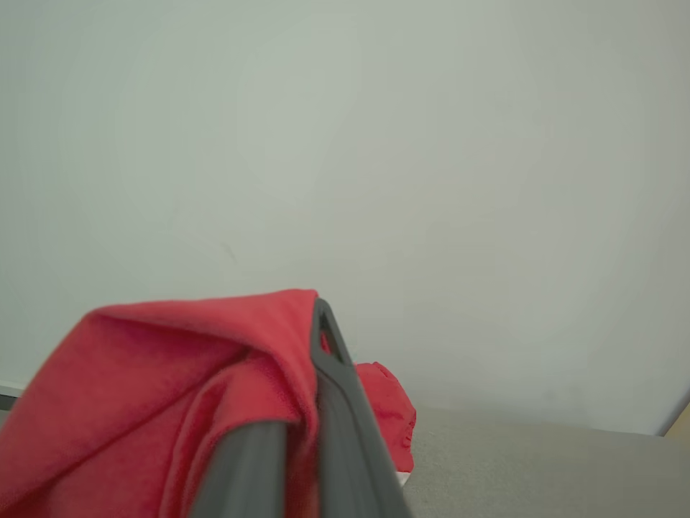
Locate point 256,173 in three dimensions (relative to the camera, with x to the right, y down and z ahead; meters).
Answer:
(-0.149, -0.143, 0.589)

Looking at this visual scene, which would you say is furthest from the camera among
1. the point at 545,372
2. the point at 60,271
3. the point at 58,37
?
the point at 545,372

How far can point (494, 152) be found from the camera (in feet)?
2.167

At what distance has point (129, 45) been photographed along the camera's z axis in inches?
19.78

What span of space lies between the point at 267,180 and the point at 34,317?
49.0cm

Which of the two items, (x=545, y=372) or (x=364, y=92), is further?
(x=545, y=372)

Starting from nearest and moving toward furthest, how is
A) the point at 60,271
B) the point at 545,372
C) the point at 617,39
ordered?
the point at 60,271 → the point at 617,39 → the point at 545,372

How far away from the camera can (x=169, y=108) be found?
536mm

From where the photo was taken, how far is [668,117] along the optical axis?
70.5 cm

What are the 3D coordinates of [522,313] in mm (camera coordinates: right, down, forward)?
(374, 116, 773)

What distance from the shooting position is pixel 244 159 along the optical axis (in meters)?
0.580

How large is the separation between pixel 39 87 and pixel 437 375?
2.906 ft

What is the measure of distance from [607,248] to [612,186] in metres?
0.127

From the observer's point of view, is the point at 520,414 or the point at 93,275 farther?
the point at 520,414

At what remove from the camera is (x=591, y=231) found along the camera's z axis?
74.4cm

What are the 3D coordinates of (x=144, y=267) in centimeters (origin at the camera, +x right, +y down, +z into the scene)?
(-35.4, 1.3, 58.9)

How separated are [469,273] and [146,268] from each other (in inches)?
24.04

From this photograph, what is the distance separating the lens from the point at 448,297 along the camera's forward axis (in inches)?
28.66

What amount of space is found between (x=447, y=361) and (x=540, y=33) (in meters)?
0.619

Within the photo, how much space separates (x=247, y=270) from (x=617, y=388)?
3.134 feet

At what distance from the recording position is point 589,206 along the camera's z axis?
0.726 metres

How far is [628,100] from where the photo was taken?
67.9 cm

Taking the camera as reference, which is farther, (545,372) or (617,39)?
(545,372)
